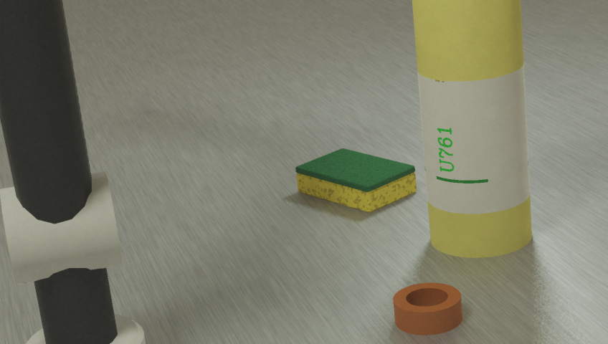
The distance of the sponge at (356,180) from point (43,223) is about 16 inches.
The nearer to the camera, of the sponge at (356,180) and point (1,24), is point (1,24).
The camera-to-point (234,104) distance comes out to 62 inches.
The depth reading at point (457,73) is 40 inches.
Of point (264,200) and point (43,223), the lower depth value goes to point (43,223).
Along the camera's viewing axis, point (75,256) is 34 inches out.
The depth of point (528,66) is 63 inches.
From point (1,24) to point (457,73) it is 15 inches.
